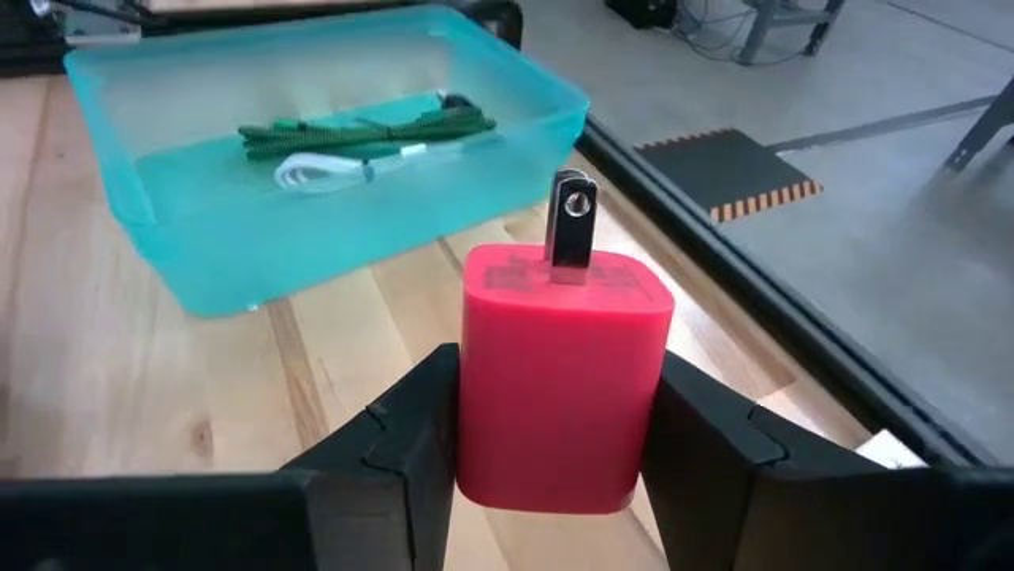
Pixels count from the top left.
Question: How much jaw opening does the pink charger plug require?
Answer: 34 millimeters.

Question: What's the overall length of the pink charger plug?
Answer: 63 millimeters.

